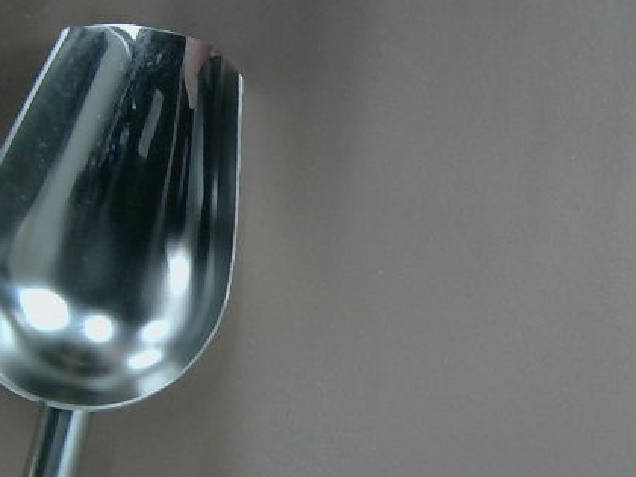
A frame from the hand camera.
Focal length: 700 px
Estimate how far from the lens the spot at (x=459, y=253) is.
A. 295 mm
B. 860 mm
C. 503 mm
A
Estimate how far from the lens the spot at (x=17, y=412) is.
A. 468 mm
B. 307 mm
B
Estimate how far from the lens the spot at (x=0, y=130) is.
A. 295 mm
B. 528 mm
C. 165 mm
A
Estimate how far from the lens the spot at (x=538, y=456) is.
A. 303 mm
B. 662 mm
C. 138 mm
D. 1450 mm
A
